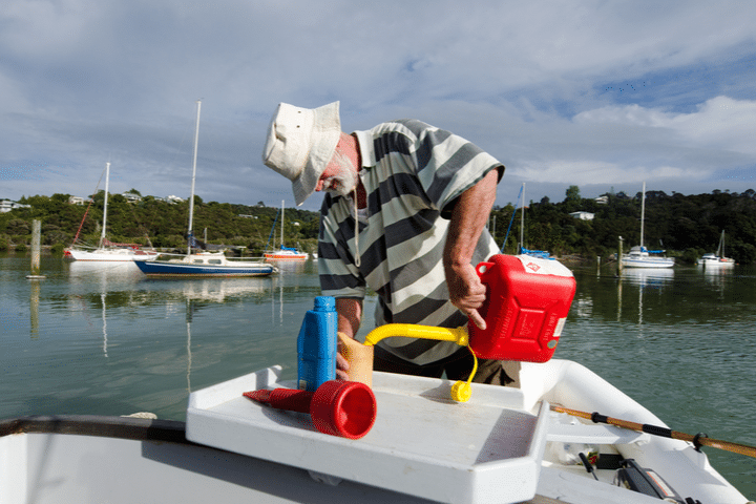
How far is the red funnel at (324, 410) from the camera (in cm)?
109.1
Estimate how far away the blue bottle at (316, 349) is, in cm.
129.1
